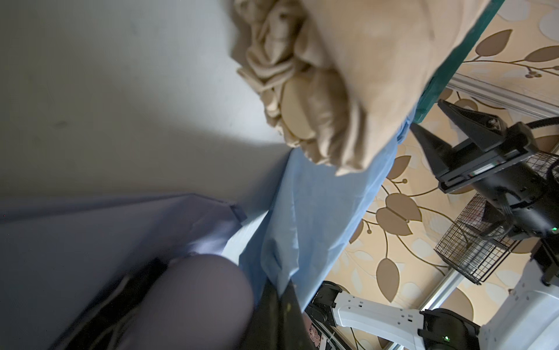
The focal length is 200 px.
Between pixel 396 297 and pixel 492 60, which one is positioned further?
pixel 396 297

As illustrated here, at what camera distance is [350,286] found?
0.820 metres

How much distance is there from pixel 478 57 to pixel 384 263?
0.695 metres

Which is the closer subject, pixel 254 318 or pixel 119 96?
pixel 119 96

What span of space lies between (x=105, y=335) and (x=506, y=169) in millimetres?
418

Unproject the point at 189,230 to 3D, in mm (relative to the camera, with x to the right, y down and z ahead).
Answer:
(-38, 23, 85)

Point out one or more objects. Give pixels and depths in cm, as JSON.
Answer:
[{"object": "beige umbrella", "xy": [318, 91], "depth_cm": 4.5}]

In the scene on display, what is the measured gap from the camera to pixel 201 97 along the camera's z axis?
0.200 feet

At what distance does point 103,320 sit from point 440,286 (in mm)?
921

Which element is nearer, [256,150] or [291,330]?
[291,330]

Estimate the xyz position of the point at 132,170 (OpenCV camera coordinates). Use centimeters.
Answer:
(-4.3, -0.1, 5.7)

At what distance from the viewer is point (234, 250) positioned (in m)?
0.146

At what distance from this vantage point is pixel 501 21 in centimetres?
44.8

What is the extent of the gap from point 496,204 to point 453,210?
1.667 feet

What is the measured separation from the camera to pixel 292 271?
0.285 ft

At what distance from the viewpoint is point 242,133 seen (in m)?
0.085

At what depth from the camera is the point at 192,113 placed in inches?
2.41

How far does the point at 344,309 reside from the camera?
1.606 feet
